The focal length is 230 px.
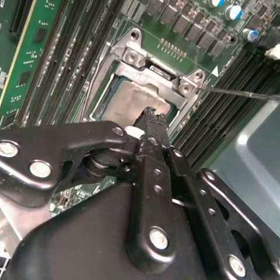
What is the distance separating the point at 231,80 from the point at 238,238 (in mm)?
121

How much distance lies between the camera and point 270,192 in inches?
6.21

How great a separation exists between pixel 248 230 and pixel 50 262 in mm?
80

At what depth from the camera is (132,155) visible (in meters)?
0.111

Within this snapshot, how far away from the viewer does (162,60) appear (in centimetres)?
16.6

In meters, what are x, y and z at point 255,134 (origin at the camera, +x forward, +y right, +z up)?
(0.193, 0.096, 0.004)

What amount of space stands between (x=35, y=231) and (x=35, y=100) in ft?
0.450

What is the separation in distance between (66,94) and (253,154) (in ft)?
0.504

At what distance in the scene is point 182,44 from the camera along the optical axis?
16.2 centimetres

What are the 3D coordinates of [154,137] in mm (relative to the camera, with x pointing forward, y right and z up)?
(131, 8, 1)

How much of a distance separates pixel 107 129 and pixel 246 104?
132mm

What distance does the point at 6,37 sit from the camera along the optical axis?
15.0 cm

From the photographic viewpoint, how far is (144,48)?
6.33 inches

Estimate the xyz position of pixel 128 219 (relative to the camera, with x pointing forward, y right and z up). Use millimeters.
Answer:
(71, -4, -24)

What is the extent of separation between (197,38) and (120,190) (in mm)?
124

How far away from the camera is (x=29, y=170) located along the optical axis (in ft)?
0.215

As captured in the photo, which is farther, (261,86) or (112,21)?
(261,86)

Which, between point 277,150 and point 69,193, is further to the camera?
point 69,193

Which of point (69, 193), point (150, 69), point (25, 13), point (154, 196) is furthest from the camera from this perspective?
point (69, 193)

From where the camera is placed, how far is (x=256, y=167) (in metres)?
0.177

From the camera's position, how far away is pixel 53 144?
0.080m

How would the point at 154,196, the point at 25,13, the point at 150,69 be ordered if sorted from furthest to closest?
the point at 150,69 → the point at 25,13 → the point at 154,196

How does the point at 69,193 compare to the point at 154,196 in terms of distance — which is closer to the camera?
the point at 154,196
